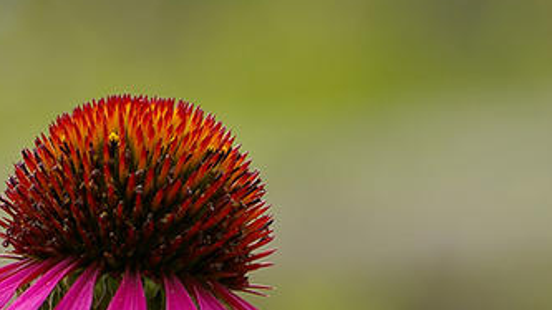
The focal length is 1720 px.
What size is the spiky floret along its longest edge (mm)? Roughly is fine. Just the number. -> 34
